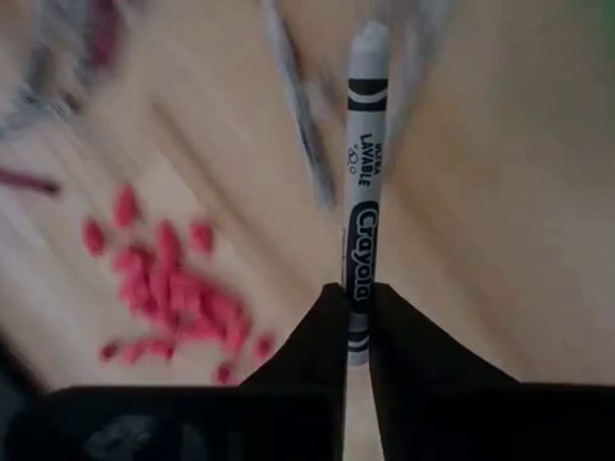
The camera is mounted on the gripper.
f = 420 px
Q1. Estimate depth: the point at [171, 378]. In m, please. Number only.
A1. 0.299

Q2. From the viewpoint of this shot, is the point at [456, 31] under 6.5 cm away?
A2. No.

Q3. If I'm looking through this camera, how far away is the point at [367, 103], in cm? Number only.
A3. 8.1

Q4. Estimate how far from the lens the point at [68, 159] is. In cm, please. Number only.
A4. 25.8

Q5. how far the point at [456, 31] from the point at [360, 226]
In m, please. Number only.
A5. 0.103

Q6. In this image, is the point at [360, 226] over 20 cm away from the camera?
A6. No.

